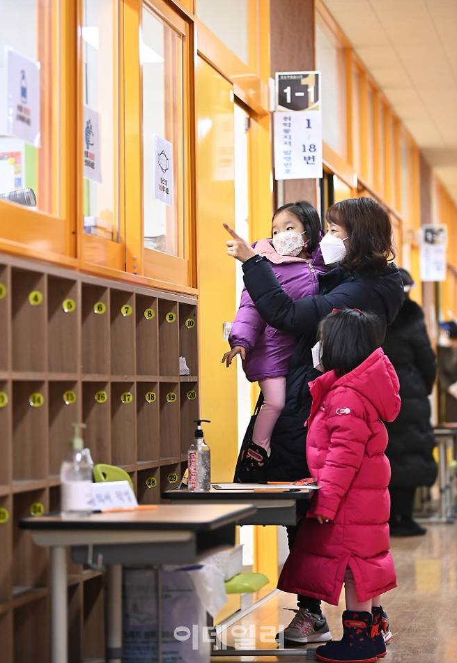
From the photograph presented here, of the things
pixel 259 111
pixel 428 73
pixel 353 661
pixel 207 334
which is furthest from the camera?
pixel 428 73

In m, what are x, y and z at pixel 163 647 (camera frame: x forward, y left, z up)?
(4.47, 0.18, -0.85)

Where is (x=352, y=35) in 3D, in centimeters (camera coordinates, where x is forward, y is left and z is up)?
(1288, -96, 229)

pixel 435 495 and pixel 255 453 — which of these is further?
pixel 435 495

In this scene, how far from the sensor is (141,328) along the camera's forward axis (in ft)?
18.7

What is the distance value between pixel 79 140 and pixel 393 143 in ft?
40.2

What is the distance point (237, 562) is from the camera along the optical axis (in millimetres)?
5008

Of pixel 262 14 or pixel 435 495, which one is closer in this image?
pixel 262 14

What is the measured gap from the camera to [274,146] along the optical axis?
355 inches

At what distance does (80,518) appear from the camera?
3.95m

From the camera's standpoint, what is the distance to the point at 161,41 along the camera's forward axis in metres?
6.26

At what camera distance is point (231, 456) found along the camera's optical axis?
792cm

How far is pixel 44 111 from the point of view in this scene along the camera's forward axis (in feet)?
15.3

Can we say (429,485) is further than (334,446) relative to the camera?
Yes

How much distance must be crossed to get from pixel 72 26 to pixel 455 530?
836 centimetres

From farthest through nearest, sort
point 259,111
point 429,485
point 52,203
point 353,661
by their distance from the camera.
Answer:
point 429,485
point 259,111
point 353,661
point 52,203

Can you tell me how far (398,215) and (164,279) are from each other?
1103 cm

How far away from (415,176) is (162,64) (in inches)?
510

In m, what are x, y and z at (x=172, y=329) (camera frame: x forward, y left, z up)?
(5.99, 0.20, 0.01)

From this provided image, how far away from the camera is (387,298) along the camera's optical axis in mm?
6147

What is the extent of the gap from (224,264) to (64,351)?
333cm

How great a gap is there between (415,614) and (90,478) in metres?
3.57

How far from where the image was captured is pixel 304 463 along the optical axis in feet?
19.6
